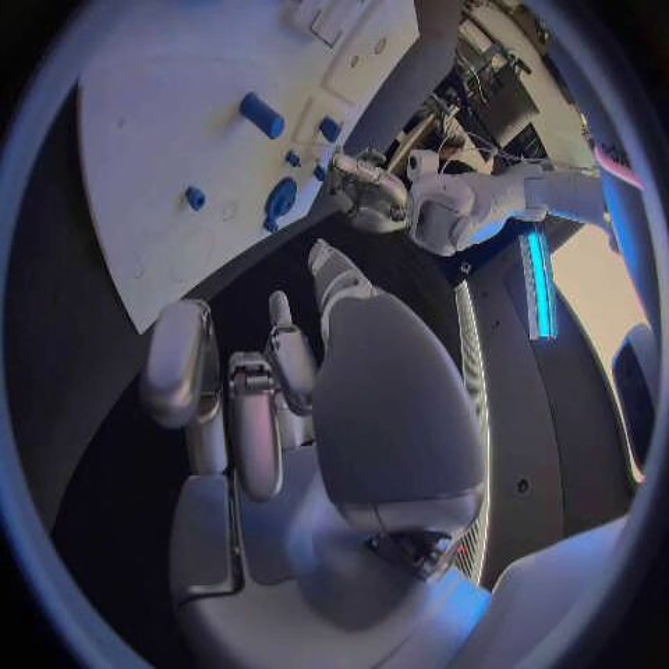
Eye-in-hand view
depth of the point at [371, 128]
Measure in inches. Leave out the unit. 12.8
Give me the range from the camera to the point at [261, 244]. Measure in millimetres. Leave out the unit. 342
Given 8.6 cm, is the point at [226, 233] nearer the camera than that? No.
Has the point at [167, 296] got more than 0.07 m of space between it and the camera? Yes.
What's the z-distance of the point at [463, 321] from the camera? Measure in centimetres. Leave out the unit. 203.4
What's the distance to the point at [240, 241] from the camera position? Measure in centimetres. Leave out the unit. 25.4
